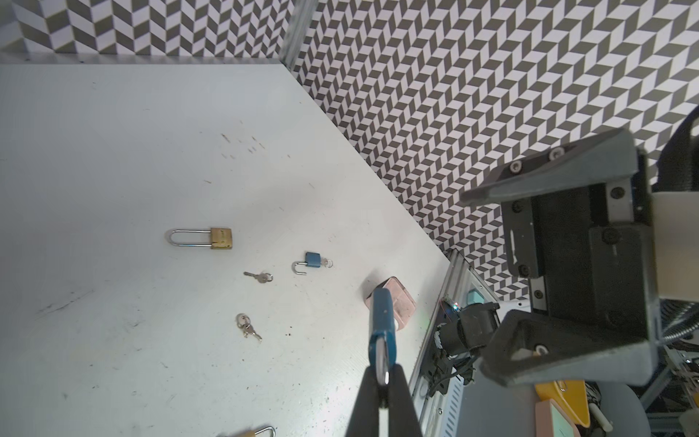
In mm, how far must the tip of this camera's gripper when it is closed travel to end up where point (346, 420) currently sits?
328

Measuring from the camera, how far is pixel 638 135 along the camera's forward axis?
48.4cm

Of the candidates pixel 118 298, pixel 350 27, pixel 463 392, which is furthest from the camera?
pixel 350 27

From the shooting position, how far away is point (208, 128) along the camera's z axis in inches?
16.94

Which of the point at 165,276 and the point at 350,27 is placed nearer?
the point at 165,276

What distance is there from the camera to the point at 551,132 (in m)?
0.540

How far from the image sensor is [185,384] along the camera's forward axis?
270 mm

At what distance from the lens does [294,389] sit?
0.333 metres

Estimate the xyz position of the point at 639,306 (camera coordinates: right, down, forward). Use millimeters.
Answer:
(128, 29, 120)

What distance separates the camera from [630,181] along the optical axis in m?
0.117

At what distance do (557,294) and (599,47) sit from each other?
0.554 meters

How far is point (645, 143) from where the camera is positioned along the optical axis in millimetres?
486

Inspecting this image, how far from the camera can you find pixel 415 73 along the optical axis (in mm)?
589

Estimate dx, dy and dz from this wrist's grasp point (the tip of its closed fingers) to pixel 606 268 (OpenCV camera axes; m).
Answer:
(0.120, -0.038, 0.034)

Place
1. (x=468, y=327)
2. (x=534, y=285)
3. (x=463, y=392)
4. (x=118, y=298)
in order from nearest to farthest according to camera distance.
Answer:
(x=534, y=285), (x=118, y=298), (x=468, y=327), (x=463, y=392)

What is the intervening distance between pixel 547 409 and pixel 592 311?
27.11 inches

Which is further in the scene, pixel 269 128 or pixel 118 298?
pixel 269 128

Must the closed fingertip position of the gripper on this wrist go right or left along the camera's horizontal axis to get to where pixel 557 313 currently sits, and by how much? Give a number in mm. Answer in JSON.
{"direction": "right", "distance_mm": 113}

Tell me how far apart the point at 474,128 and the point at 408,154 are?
0.587 feet

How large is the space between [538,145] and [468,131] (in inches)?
6.14

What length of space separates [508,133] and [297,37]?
57.4 cm

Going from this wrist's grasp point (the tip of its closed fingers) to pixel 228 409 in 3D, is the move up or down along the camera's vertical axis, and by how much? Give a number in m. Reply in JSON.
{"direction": "down", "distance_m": 0.133}

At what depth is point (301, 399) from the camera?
332 millimetres

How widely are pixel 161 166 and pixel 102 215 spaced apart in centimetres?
9.8

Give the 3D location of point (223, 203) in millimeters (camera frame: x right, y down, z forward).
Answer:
(-246, -53, 388)

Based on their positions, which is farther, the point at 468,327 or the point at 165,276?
the point at 468,327

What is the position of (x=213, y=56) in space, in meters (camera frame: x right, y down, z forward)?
(-0.349, -0.365, 0.519)
